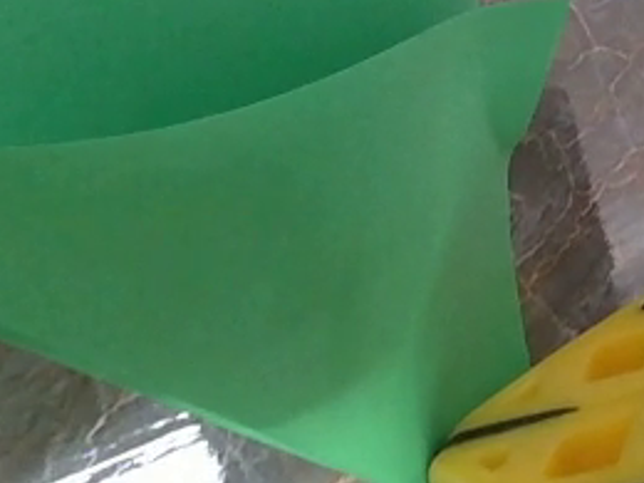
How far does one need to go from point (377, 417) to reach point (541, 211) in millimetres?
40

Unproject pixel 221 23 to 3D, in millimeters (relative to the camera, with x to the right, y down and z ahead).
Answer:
(-11, -24, 111)

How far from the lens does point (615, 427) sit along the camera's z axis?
0.386ft

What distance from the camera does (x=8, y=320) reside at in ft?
0.314

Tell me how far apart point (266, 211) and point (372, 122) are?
0.017 m

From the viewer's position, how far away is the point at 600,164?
0.149m

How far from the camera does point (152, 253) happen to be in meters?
0.102

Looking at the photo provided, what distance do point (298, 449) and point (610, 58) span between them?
0.249 feet

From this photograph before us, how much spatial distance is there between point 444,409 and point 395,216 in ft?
0.103

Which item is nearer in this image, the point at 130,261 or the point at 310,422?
the point at 130,261

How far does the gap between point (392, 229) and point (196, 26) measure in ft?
0.111

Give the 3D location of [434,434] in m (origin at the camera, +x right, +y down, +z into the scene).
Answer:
(0.016, 0.027, 0.136)

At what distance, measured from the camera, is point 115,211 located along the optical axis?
0.099m

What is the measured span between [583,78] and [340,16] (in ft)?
0.149

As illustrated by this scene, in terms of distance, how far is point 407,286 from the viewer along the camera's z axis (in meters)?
0.126

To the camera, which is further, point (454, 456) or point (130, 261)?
point (454, 456)

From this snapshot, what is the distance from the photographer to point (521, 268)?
144mm

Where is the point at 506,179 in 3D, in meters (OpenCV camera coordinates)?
(0.026, -0.009, 0.135)

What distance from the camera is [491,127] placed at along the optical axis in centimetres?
12.9

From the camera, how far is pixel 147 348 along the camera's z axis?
0.105m
